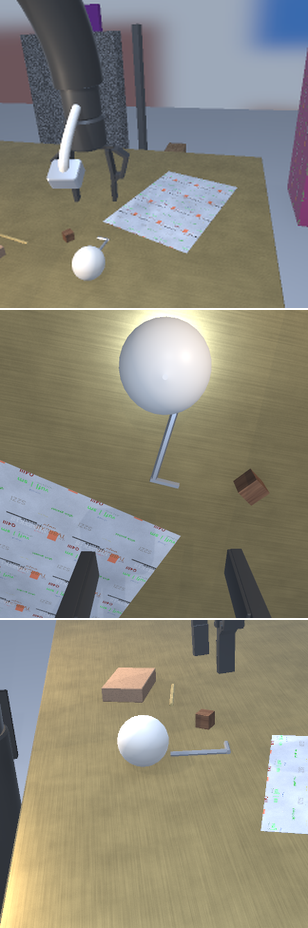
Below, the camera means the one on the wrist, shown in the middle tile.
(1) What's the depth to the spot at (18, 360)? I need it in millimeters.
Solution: The depth is 193 millimeters.
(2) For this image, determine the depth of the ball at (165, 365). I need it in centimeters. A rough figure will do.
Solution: About 14 centimeters from the camera.
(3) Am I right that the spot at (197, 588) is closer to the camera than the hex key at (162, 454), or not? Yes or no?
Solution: no
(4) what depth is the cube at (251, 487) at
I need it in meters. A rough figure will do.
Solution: About 0.21 meters from the camera.
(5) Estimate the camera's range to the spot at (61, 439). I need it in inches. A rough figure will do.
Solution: Roughly 9 inches.
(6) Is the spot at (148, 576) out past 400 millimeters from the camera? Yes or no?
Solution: no
